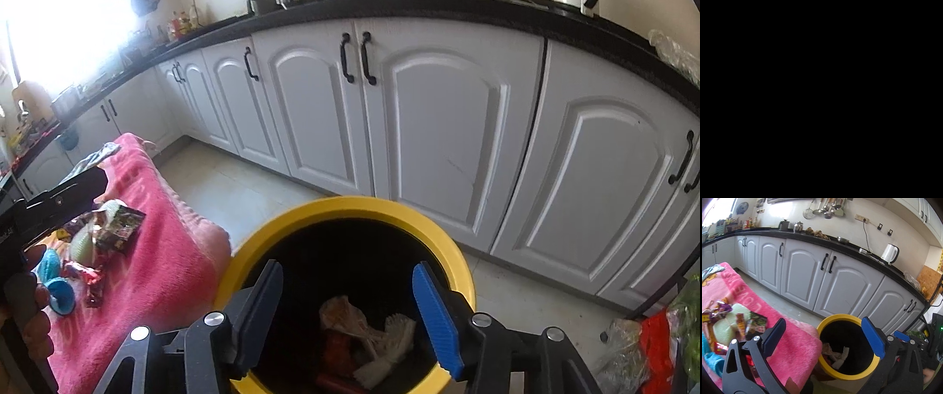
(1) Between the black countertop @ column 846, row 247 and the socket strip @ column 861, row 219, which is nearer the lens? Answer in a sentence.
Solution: The black countertop is closer.
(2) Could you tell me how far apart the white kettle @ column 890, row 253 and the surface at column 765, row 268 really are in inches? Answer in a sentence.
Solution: The distance is about 52.5 inches.
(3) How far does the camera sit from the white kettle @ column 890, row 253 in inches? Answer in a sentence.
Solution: It's about 27.6 inches away.
